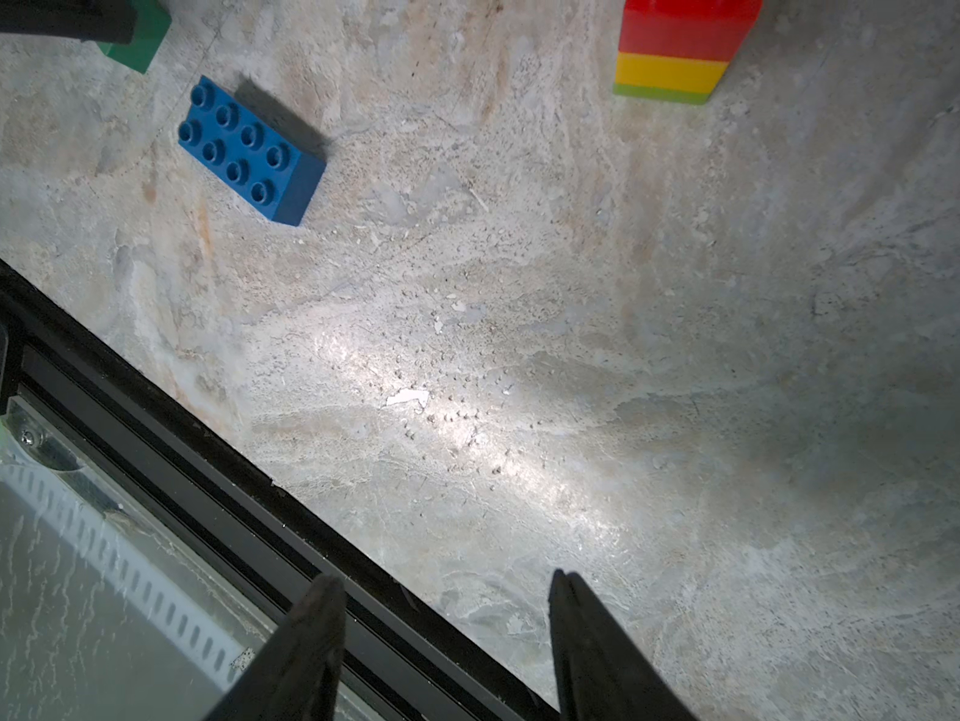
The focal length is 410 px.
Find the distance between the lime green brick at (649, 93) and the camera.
14.4cm

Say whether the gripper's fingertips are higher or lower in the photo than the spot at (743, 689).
higher

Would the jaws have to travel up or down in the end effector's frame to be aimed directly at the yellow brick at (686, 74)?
up

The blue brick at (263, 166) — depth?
17.9cm

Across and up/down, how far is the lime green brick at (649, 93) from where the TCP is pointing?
right by 7.3cm, up by 10.2cm

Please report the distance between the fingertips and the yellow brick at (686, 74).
15.8cm

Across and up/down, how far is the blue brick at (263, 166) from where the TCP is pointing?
left by 7.6cm, up by 7.9cm

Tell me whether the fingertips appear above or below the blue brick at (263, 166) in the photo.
below

